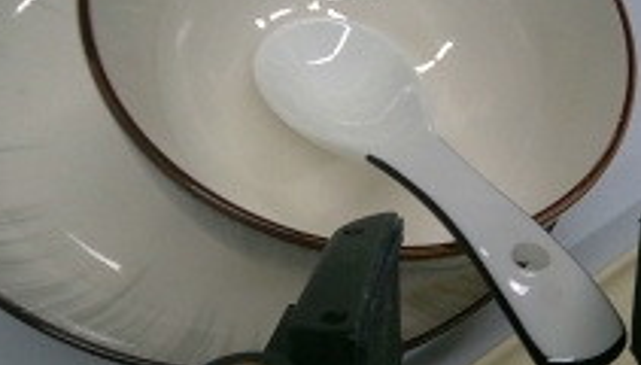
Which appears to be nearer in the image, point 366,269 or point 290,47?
point 366,269

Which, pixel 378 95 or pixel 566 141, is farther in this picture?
pixel 378 95

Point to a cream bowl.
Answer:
(205, 16)

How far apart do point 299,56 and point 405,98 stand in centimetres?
3.2

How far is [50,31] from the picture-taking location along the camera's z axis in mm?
200

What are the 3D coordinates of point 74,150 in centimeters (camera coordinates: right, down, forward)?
(-6.3, -0.8, 18.9)

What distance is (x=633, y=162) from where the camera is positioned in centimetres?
21.0

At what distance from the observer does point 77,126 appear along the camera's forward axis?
0.192 metres

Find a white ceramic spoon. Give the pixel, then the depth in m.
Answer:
(445,190), 0.112 m

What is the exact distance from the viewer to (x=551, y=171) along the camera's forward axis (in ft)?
0.504

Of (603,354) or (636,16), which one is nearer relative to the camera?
(603,354)

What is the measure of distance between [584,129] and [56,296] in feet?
0.411

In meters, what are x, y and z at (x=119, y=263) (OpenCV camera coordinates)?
(-0.049, 0.020, 0.175)

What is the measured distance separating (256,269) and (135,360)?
43 mm

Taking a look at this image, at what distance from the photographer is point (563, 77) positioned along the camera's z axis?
162 mm

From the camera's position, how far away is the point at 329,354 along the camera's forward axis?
0.071 metres

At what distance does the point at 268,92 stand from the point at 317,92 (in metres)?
0.013

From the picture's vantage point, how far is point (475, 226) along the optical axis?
0.102 meters

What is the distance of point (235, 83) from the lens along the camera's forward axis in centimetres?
18.9
